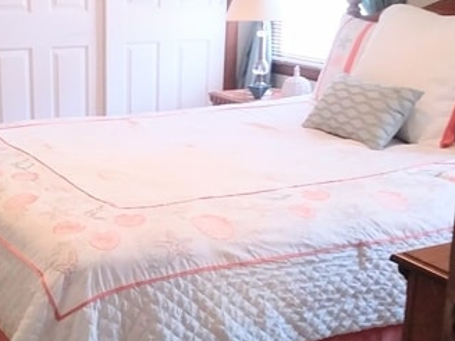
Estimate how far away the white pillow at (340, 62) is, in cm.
362.1
